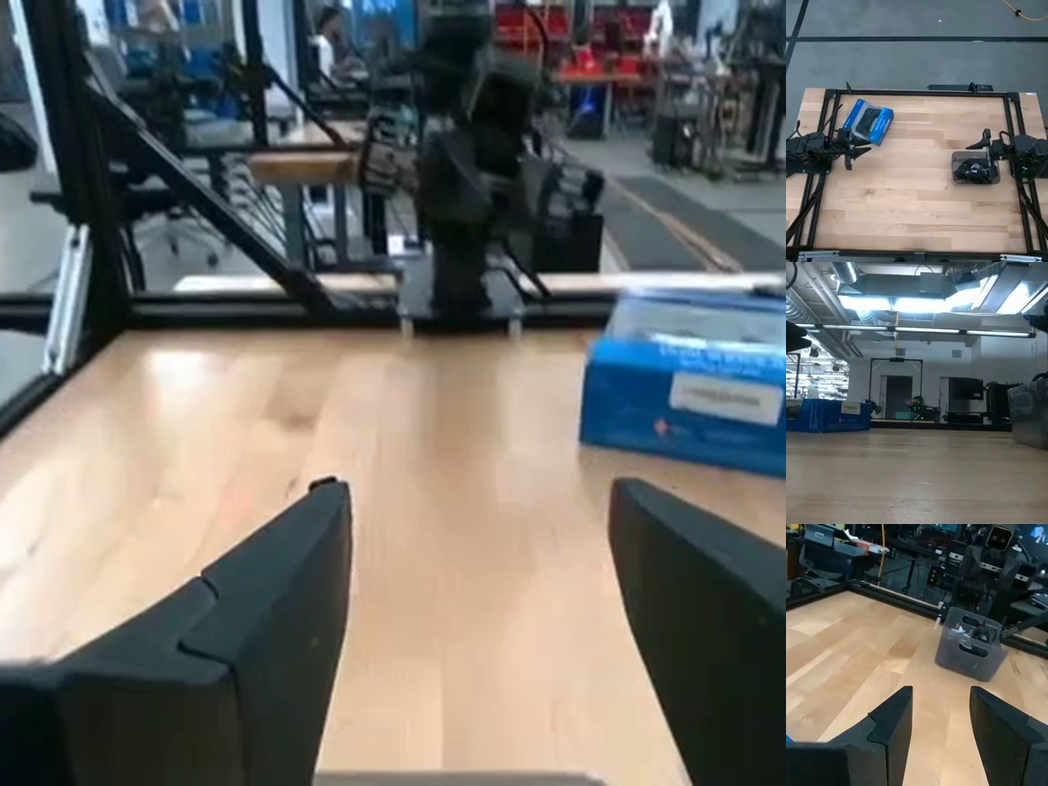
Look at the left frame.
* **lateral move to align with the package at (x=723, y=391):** right 17.9 centimetres
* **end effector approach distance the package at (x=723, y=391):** 32.8 centimetres
